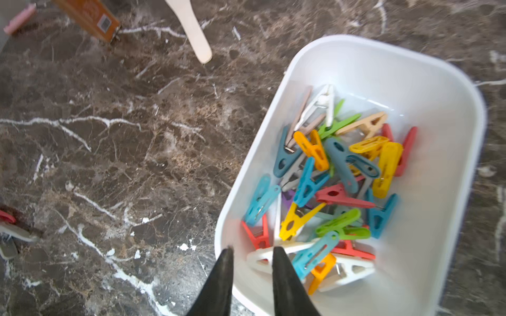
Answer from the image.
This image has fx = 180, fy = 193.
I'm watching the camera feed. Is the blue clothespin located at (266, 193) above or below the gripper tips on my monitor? In the photo, the blue clothespin located at (266, 193) is above the gripper tips.
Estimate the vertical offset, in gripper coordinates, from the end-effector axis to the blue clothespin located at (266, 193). In gripper coordinates, the vertical correction needed to align with the blue clothespin located at (266, 193) is 0.031 m down.
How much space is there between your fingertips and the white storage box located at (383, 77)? About 0.211 m from the white storage box located at (383, 77).
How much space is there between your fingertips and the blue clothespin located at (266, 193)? About 0.100 m from the blue clothespin located at (266, 193).
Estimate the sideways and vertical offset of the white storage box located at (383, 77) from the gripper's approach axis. Aligning the claw with the white storage box located at (383, 77) in the gripper frame takes 0.138 m right and 0.075 m up.
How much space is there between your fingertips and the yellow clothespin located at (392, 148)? About 0.172 m from the yellow clothespin located at (392, 148).
